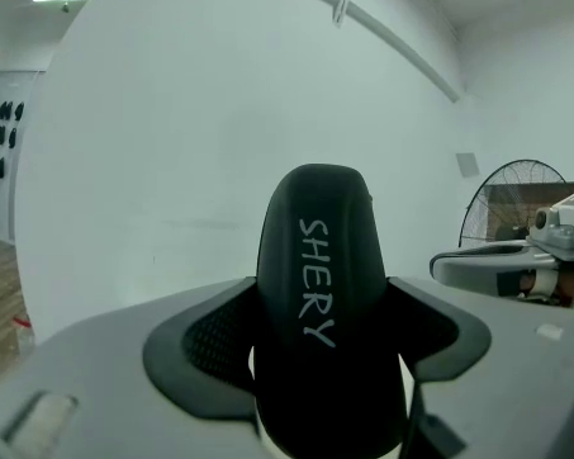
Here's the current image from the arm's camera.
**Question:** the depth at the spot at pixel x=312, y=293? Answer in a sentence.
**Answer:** The spot at pixel x=312, y=293 appears at a camera distance of 0.093 m.

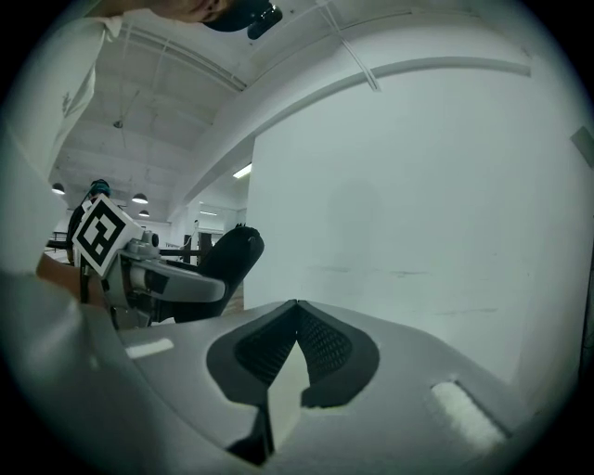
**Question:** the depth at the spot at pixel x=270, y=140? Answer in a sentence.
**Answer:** The spot at pixel x=270, y=140 appears at a camera distance of 0.938 m.

